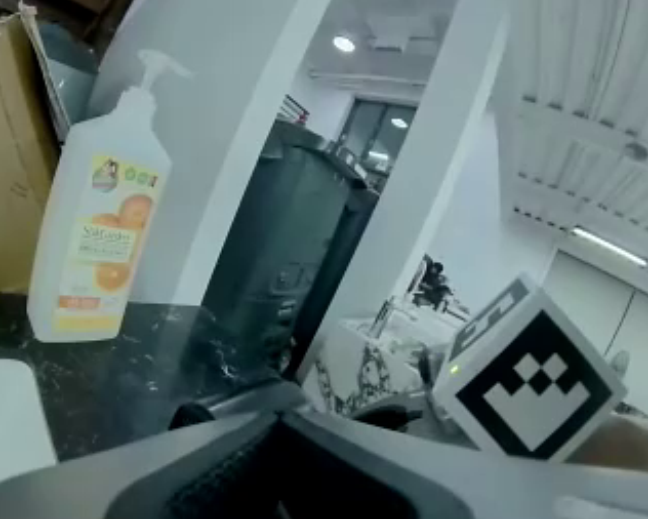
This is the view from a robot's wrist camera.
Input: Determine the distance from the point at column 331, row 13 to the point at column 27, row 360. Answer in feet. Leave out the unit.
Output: 19.8
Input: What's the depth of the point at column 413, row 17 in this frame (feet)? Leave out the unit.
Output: 13.1
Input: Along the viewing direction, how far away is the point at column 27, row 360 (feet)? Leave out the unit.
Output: 0.7
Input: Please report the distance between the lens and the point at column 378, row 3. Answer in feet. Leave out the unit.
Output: 12.9
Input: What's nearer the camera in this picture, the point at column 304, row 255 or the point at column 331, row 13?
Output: point at column 304, row 255
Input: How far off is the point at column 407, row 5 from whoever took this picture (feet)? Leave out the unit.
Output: 12.4
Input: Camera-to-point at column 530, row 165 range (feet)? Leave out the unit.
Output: 11.0
